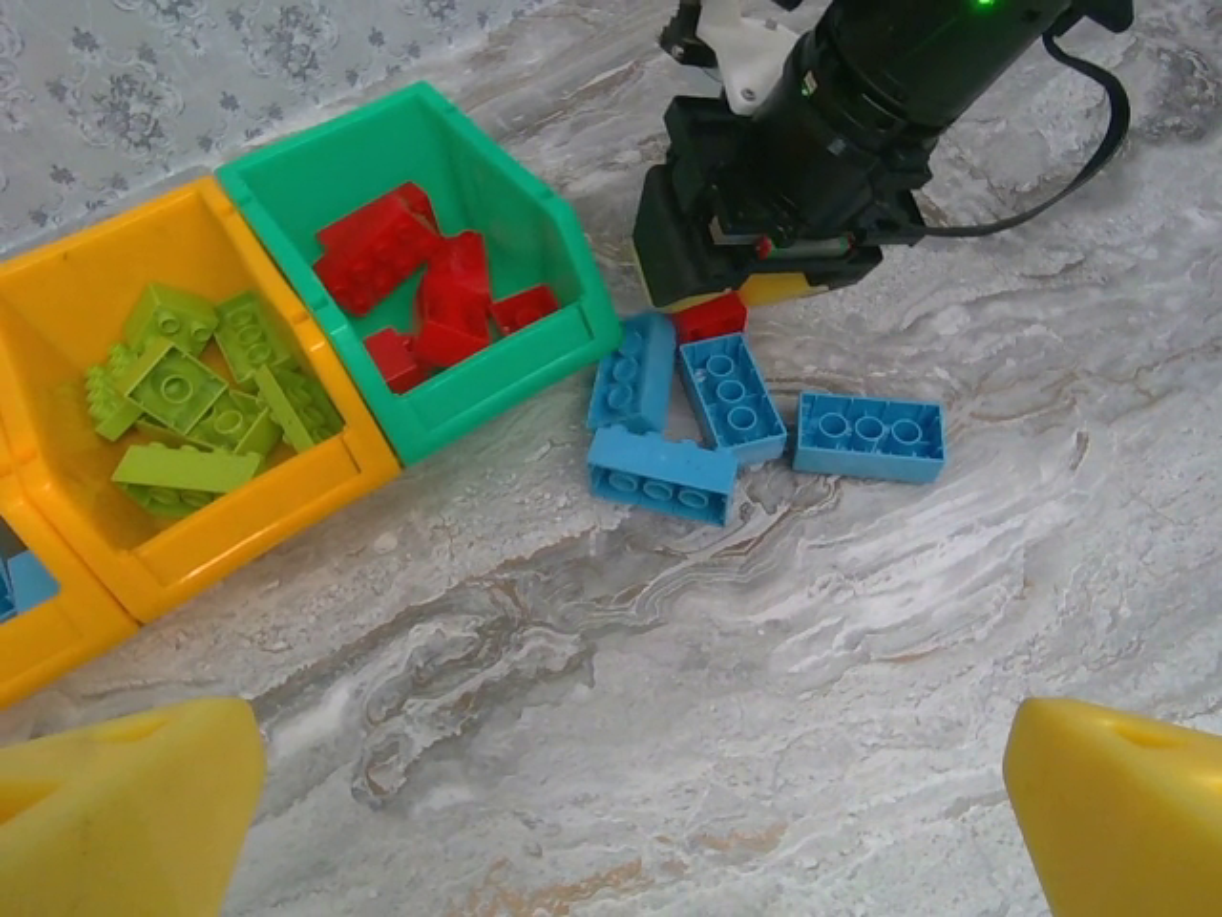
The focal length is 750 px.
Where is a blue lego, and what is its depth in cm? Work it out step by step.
Position in the image: (642, 469)
Endpoints: (588, 455), (731, 490)
Apparent size = sqrt((731 - 588)^2 + (490 - 455)^2) = 147 px
True size ≈ 6.3 cm
Depth = focal length * true size / apparent size = 750 * 6.3 / 147 = 32.1 cm
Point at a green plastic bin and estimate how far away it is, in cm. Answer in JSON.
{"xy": [294, 186], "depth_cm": 38.6}
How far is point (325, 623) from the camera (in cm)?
32.4
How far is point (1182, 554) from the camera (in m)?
0.318
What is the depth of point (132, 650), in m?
0.322
